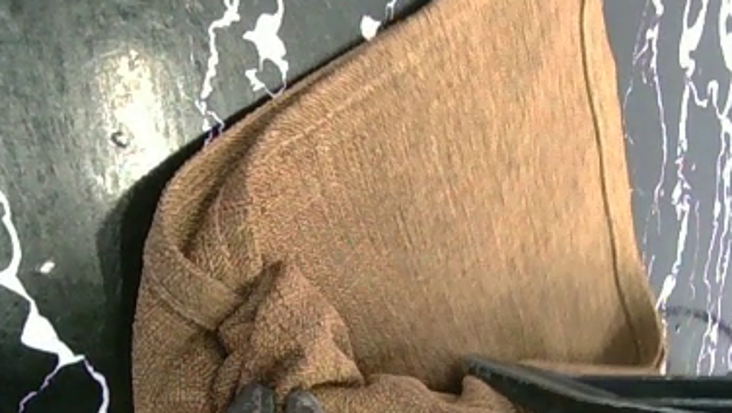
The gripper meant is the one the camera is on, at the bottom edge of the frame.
**Question:** Could you work out how far sideways the hand needs to shift to line up with the brown napkin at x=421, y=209?
**Answer:** 34 millimetres right.

**Question:** Along the gripper's pointing direction, how far is the fingertip plane from the brown napkin?
**Answer:** 62 millimetres.

